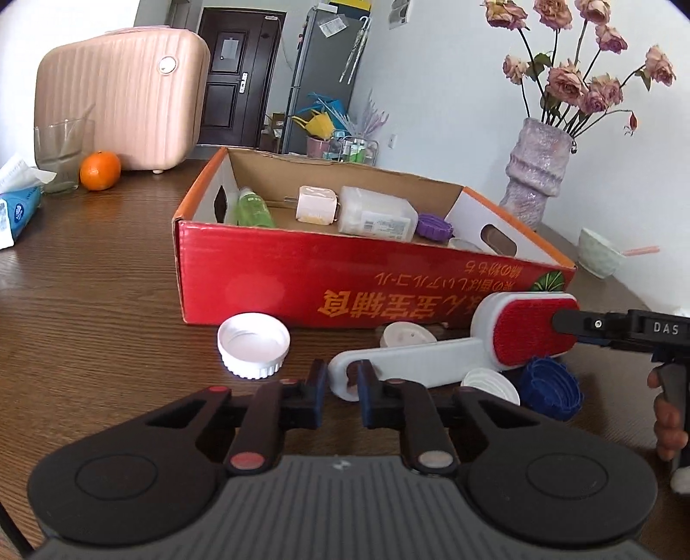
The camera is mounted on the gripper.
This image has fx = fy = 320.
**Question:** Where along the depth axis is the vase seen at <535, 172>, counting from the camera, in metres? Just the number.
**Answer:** 0.552

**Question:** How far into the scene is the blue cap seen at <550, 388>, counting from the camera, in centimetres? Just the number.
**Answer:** 17.6

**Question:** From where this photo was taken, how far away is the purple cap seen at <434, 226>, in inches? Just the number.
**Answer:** 15.0

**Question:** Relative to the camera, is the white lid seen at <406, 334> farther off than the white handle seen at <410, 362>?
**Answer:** Yes.

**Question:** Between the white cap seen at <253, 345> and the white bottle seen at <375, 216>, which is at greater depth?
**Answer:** white bottle

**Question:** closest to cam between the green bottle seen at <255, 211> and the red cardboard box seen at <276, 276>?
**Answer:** red cardboard box

